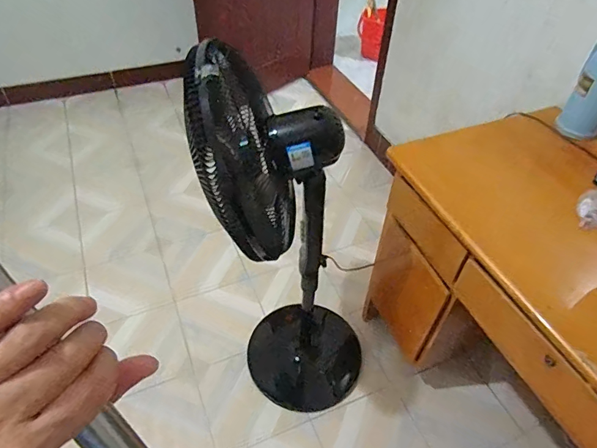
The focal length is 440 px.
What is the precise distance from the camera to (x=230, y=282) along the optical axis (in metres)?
1.73

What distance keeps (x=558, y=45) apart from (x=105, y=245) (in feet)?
5.88

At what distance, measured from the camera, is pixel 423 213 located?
1180mm

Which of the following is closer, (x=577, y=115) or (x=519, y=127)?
(x=577, y=115)

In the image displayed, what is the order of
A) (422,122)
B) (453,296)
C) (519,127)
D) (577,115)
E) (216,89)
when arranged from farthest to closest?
(422,122)
(519,127)
(577,115)
(453,296)
(216,89)

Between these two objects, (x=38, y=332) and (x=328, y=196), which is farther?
(x=328, y=196)

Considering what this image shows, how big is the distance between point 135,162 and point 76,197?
0.32 meters

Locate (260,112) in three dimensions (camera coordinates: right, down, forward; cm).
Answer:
(-7.6, -22.5, 87.6)

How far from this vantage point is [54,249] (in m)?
1.86

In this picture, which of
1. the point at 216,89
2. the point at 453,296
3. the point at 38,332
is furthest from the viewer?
the point at 453,296

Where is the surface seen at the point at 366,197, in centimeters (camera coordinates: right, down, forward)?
(31.6, -12.5, 203.7)

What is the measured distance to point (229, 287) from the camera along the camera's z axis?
1717 millimetres

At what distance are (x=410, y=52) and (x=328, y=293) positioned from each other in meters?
1.15

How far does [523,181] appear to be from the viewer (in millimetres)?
1317

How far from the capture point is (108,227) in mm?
1890

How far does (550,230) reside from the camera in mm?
1266

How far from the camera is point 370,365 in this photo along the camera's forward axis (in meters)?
1.52

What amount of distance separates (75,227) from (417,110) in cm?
164.0

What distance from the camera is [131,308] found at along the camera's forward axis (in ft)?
5.28

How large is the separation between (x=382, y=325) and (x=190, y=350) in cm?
69.2

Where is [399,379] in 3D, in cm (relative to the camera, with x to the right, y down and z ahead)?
(34.7, 53.5, 149.5)

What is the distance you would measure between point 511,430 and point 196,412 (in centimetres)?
97.6

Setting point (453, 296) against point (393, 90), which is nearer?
point (453, 296)
